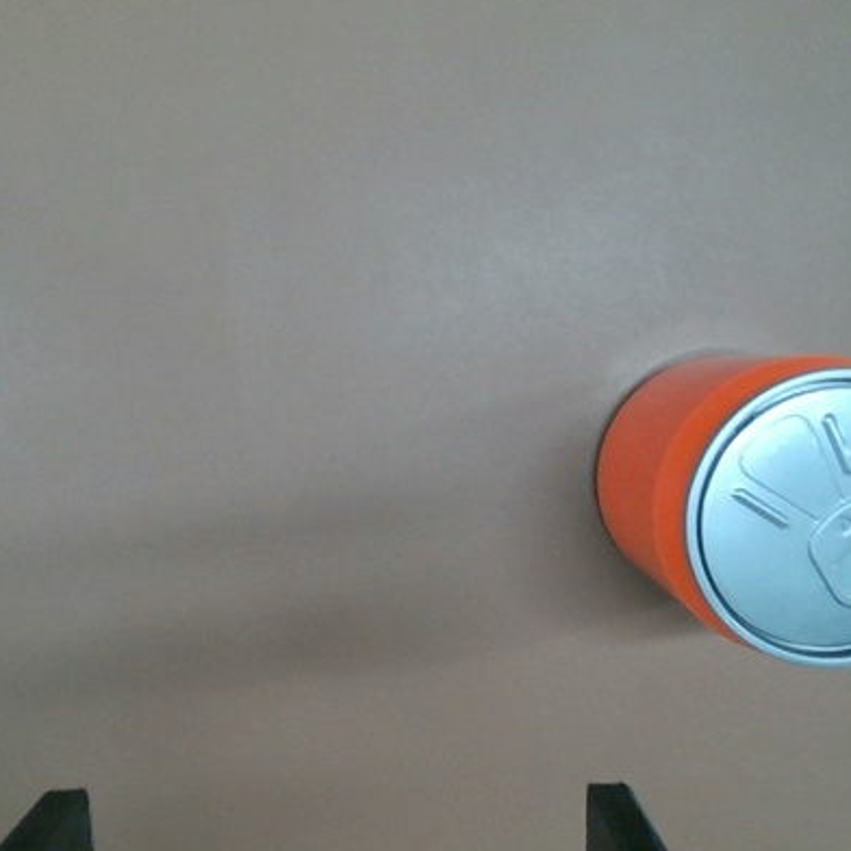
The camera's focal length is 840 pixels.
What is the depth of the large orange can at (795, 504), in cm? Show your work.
Actual size ~ 16.9 cm
Endpoints: (795, 357), (795, 661)
Apparent size = 661 - 357 = 304 px
Distance = focal length * actual size / apparent size = 840 * 16.9 / 304 = 46.7 cm
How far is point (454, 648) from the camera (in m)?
0.678
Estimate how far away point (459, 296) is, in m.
0.636
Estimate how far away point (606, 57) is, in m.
0.606
